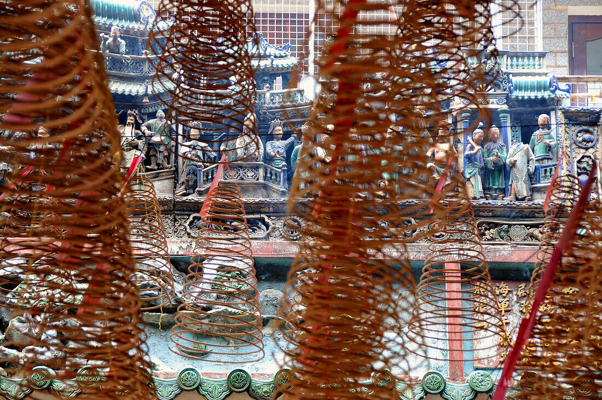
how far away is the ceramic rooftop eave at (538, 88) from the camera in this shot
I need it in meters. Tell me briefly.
Close to 4.34 m.
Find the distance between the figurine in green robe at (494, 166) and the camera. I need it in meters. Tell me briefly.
Approximately 4.24 m.
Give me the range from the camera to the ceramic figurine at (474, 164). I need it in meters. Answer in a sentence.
It's 4.24 m away.
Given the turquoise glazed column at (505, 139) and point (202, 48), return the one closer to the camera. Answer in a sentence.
The closer one is point (202, 48).
